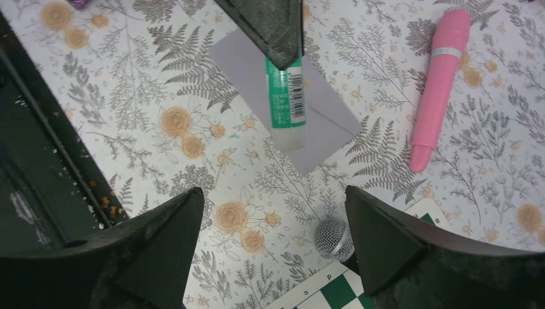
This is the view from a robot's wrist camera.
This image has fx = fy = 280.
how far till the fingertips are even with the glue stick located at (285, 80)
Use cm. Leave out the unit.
3.6

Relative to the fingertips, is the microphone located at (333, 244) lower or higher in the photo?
Lower.

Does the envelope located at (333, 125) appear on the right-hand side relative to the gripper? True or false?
True.

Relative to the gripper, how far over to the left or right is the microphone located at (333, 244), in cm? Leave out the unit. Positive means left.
-7.0

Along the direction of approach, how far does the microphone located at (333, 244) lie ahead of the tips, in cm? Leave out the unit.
4.9

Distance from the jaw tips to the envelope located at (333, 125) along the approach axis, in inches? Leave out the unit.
8.0

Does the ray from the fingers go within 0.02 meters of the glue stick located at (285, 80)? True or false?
False.

